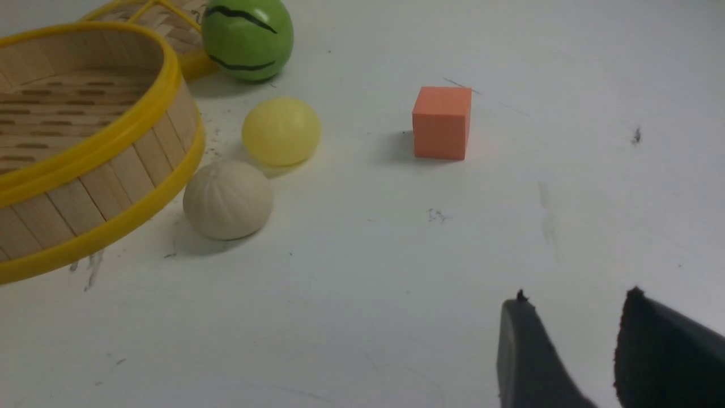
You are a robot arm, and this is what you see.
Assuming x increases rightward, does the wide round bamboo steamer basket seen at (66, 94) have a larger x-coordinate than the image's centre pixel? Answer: No
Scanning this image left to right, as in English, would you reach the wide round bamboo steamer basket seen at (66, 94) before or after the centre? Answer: Before
